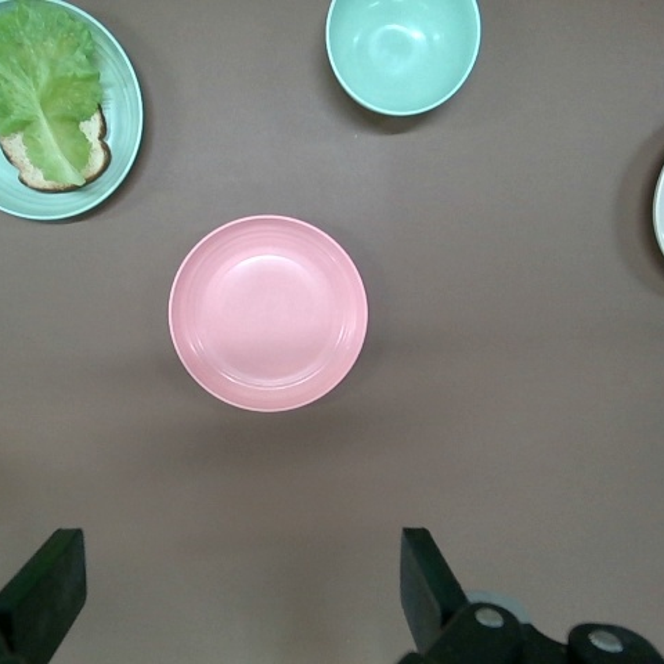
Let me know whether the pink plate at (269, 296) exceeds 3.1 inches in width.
Yes.
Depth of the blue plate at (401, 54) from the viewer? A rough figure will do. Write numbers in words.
Twenty inches.
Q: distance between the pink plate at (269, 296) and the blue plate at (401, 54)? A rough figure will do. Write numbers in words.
Ten inches.
